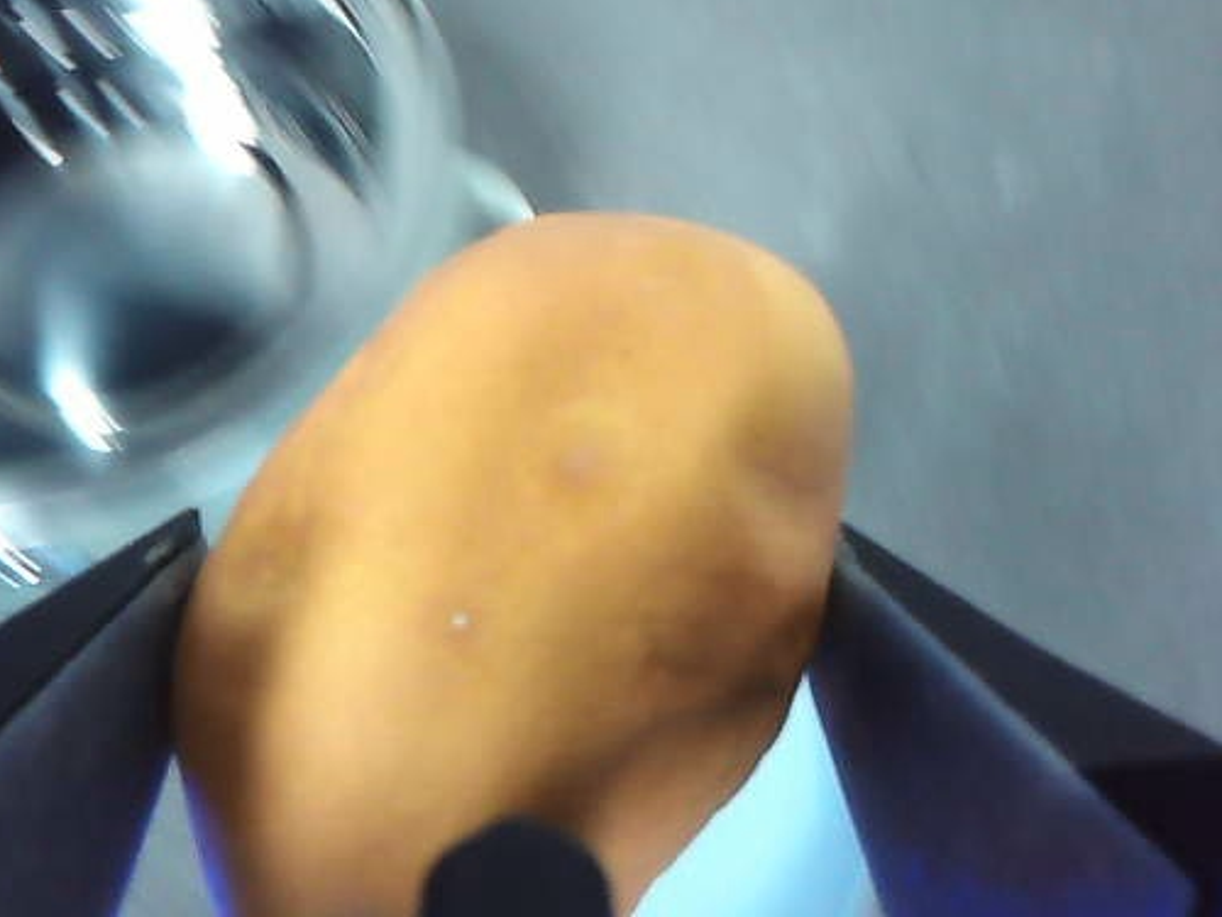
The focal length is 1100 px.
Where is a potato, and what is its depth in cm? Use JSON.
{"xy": [516, 580], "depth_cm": 8.8}
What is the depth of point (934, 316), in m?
0.447
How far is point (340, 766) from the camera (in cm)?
8.6
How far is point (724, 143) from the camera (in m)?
0.469
